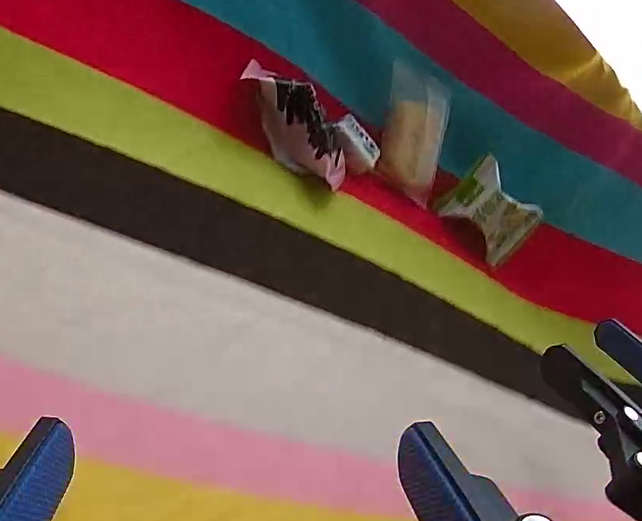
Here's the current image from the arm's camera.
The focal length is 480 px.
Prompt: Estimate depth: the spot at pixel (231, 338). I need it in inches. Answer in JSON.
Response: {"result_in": 6.9}

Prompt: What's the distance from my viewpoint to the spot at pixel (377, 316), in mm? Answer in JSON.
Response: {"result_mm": 231}

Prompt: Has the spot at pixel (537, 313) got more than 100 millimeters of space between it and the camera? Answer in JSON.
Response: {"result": true}

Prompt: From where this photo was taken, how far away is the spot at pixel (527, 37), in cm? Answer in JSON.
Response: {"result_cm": 29.4}

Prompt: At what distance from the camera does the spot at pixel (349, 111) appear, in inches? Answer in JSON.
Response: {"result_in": 11.8}

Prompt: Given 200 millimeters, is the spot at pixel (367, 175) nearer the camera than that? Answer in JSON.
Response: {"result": false}

